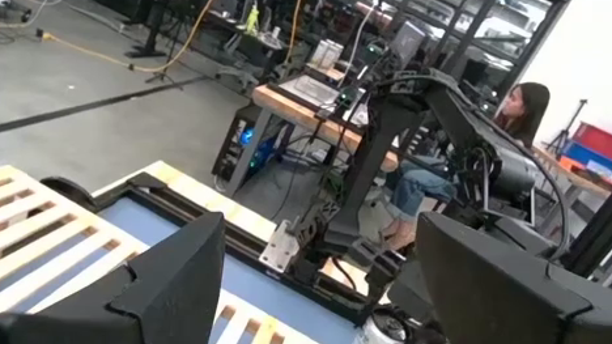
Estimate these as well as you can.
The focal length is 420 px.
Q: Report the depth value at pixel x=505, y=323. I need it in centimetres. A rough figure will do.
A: 7
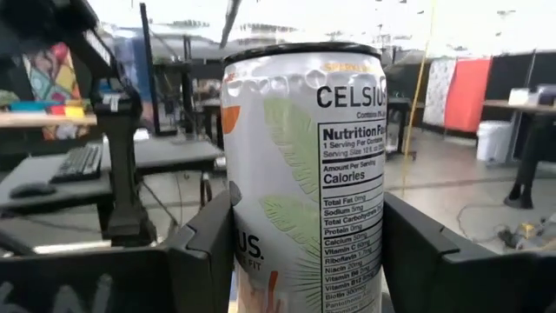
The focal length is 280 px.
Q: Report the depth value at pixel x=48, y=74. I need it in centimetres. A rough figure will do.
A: 346
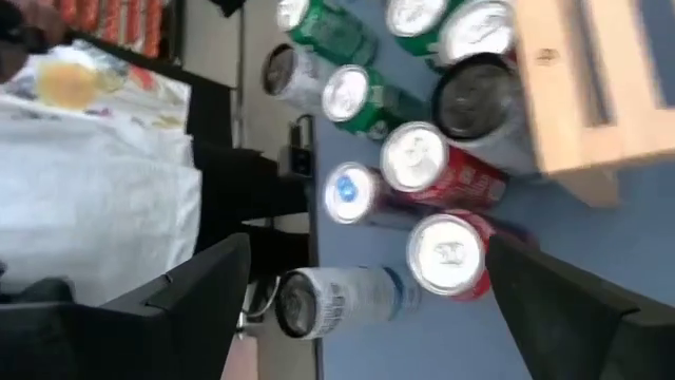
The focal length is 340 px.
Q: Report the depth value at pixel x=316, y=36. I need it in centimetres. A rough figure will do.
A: 39
